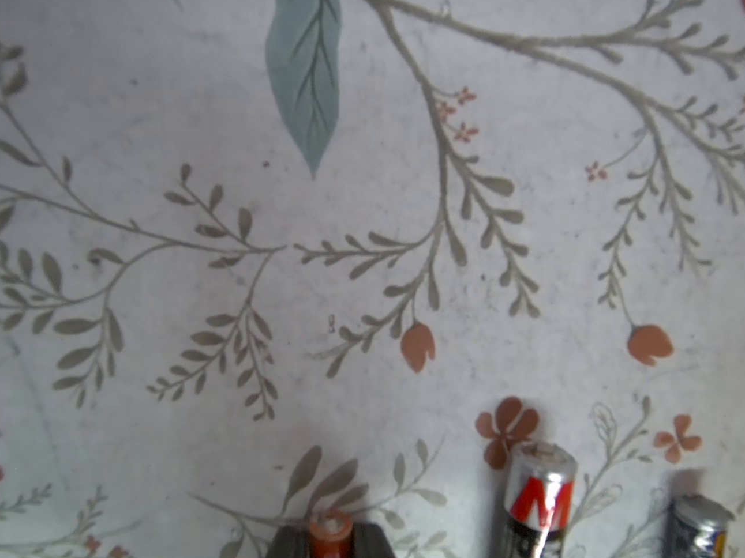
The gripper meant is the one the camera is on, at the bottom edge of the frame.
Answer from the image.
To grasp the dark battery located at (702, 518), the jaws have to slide right.
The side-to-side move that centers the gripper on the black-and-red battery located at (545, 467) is 4.7 centimetres to the right.
